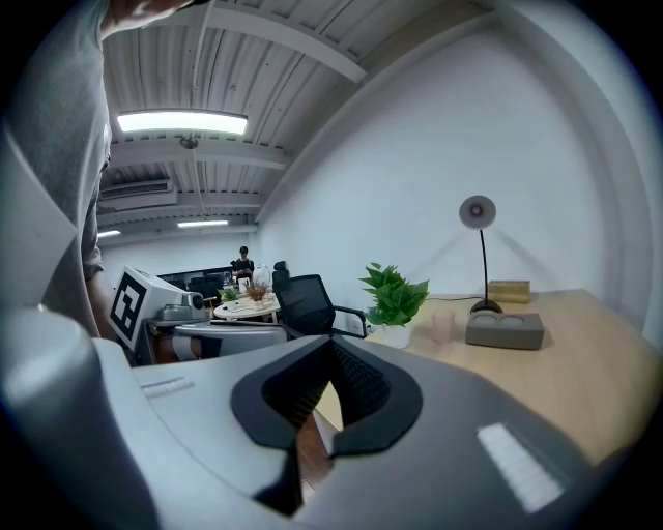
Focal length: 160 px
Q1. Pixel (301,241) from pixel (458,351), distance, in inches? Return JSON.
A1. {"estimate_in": 81.6}

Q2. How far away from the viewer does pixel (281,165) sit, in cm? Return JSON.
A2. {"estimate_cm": 206.6}

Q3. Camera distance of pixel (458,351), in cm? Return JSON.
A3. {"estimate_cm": 35.5}

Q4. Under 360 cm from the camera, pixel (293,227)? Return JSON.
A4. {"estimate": true}

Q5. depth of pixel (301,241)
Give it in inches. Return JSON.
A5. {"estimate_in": 85.8}

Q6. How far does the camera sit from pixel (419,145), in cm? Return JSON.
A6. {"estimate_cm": 83.4}

